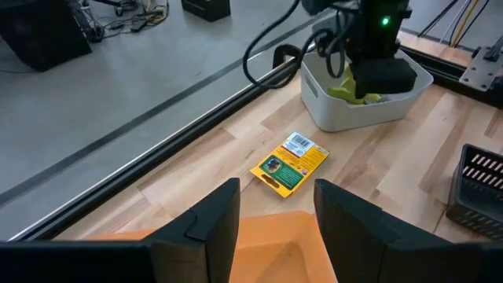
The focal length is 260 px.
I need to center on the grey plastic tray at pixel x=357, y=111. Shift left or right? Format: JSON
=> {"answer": "right"}
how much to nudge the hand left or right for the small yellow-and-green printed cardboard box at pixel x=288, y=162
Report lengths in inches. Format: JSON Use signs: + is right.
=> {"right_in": 1.7}
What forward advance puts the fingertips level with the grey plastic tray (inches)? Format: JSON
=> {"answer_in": 12.2}
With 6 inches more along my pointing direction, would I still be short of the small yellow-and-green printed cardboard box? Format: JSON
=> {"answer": true}
